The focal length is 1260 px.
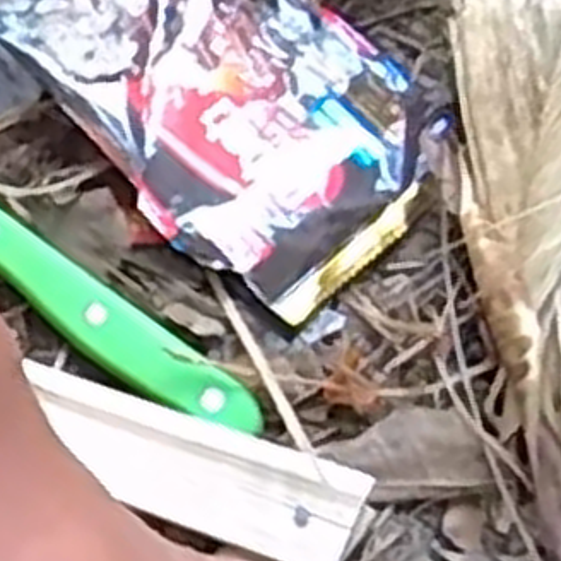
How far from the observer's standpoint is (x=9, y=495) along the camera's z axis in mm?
298

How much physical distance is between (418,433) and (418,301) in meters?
0.05

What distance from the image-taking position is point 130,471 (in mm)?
366

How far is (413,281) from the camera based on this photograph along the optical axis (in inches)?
16.24

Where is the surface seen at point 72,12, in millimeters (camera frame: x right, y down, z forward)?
(-67, -87, 406)

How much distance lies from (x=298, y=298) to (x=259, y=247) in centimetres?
2.0

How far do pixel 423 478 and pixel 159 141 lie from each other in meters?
0.13

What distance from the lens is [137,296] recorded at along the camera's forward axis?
395 mm

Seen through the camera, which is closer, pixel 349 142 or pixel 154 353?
pixel 154 353

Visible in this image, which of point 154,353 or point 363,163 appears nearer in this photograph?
point 154,353

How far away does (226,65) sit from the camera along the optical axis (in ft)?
1.37

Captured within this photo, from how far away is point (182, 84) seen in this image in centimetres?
41.1

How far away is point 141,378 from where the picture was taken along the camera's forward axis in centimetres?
37.6

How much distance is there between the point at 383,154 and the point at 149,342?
0.10 m

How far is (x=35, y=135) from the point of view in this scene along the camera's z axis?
422mm

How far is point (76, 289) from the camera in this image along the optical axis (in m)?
0.39

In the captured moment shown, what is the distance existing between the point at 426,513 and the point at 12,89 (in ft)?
0.63

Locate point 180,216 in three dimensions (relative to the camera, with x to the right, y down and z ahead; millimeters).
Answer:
(-31, -20, 391)

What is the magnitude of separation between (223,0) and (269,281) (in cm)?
10.0

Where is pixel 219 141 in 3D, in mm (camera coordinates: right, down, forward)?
(-20, -45, 407)
